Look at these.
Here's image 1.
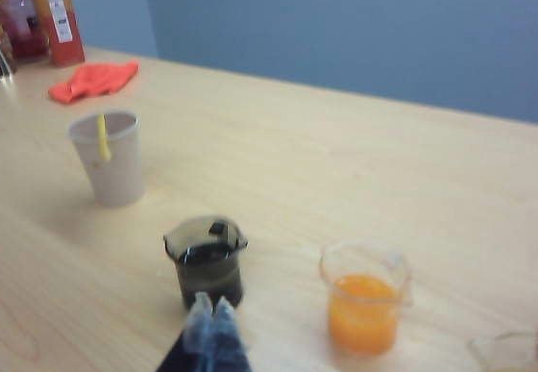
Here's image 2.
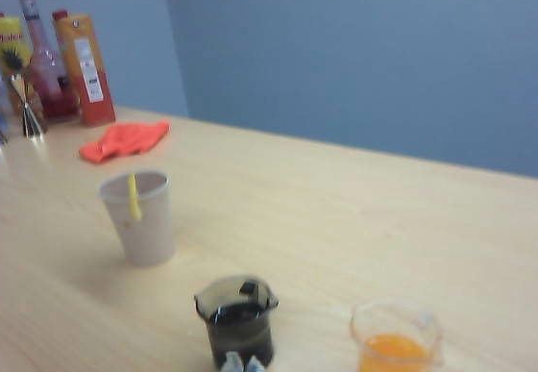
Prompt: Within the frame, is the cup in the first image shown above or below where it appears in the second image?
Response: above

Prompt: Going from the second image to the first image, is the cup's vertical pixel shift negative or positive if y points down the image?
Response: negative

